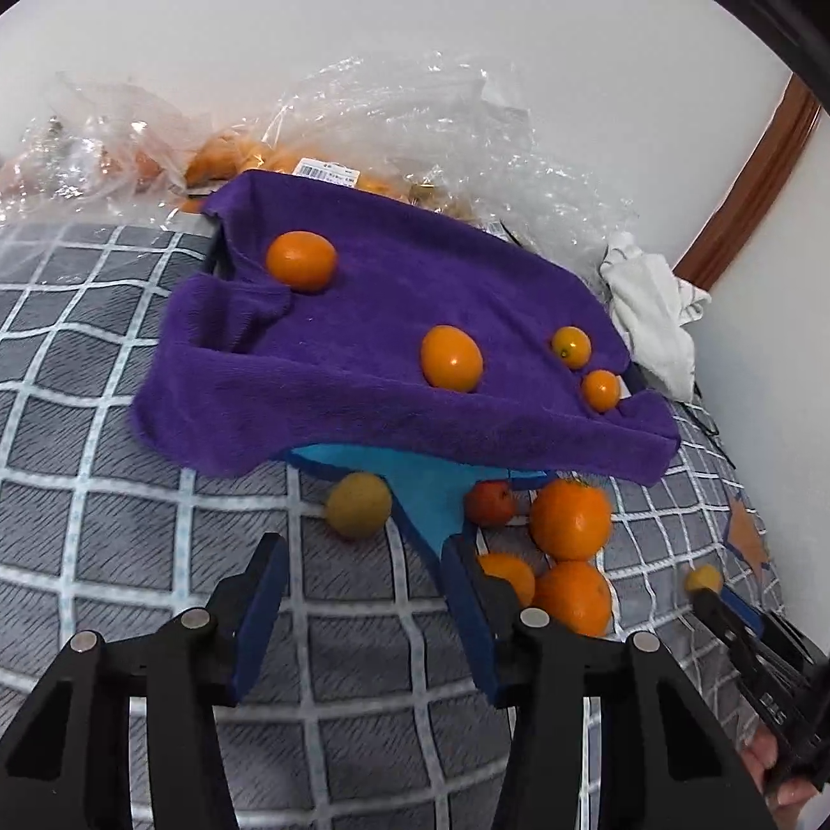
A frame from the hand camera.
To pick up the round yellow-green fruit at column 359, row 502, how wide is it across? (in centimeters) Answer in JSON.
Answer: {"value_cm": 2.3}
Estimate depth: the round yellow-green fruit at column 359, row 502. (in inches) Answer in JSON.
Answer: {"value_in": 5.6}
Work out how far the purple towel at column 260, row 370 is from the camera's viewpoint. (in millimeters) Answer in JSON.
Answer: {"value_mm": 133}
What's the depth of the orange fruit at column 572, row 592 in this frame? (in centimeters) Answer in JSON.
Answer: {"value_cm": 14.2}
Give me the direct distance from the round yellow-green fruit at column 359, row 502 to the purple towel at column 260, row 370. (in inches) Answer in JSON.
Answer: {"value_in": 2.3}
